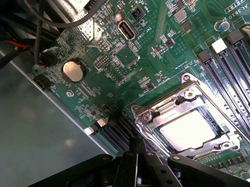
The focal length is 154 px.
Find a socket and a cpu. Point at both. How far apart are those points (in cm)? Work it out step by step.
Socket: at (187, 117), depth ≈ 14.2 cm
Cpu: at (187, 130), depth ≈ 14.9 cm
Offset in the image plane ≈ 1.5 cm
Depth offset = 14.9 − 14.2 = 0.7 cm
Total distance = √(offset in the image plane² + depth offset²) = √(1.5² + 0.7²) = 1.7 cm
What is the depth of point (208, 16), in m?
0.109
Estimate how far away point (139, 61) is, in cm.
13.4
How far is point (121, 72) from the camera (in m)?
0.142
